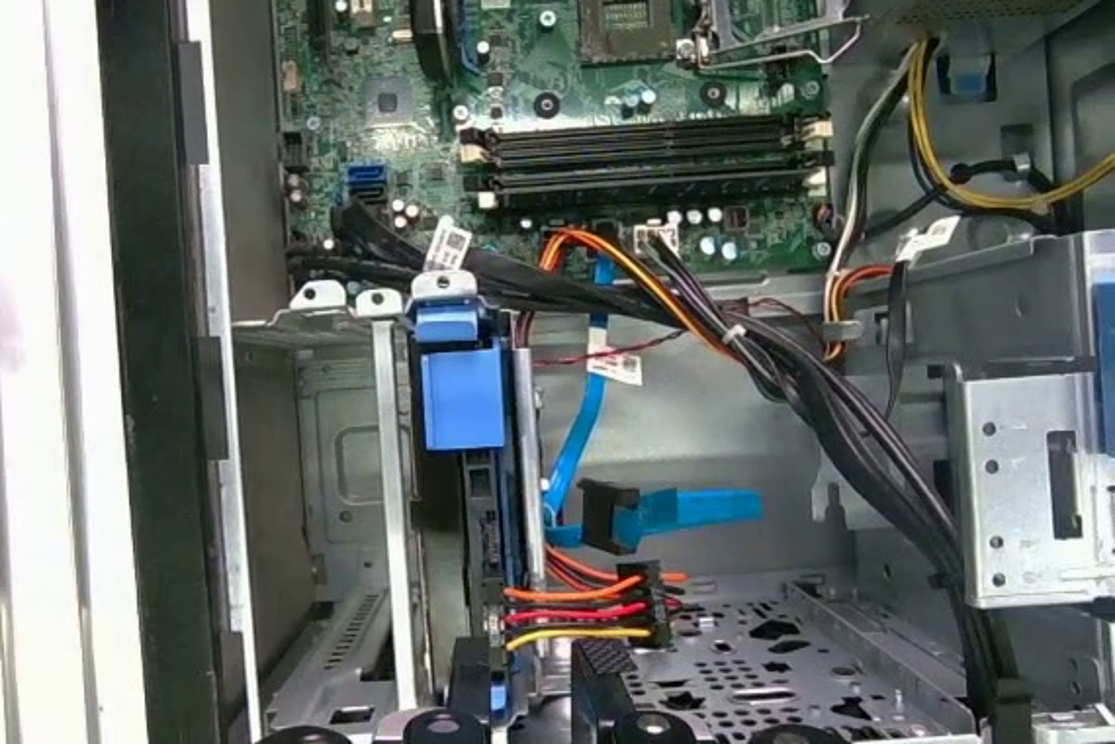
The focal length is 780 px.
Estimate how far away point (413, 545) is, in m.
0.216
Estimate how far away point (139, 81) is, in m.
0.193
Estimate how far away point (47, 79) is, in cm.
37.1
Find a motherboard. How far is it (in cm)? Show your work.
Location: (495, 65)
Edge pixels: (280, 86), (824, 86)
Size in pixels = 824 - 280 = 544 px
Real size: about 24.3 cm
Distance = focal length * real size / size in pixels = 780 * 24.3 / 544 = 34.8 cm
